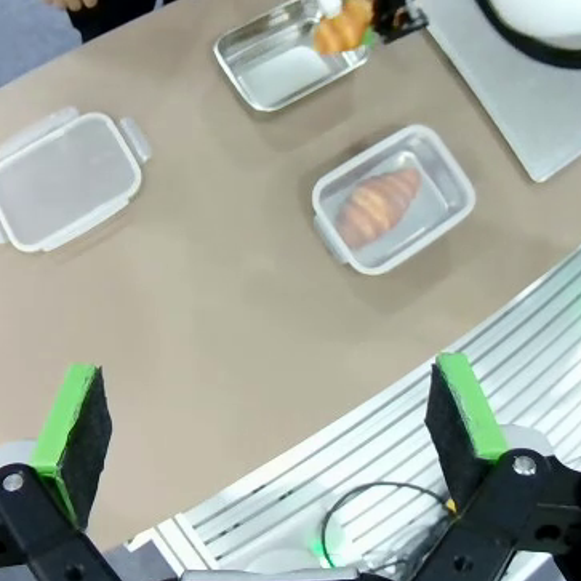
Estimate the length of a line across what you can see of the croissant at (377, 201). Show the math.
Actual size ≈ 6.5 cm
Edge pixels: (364, 183), (395, 225)
Size in the image = √((395 - 364)² + (225 - 183)²) = 52 px
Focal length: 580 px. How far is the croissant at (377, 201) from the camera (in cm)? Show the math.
Distance = focal length · actual size / size in the image = 580 · 6.5 / 52 = 72.5 cm
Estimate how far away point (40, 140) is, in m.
0.71
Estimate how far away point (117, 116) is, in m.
0.74
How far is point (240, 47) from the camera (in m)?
0.77
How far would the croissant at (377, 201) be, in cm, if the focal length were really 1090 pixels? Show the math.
Distance = focal length · actual size / size in the image = 1090 · 6.5 / 52 = 136.2 cm
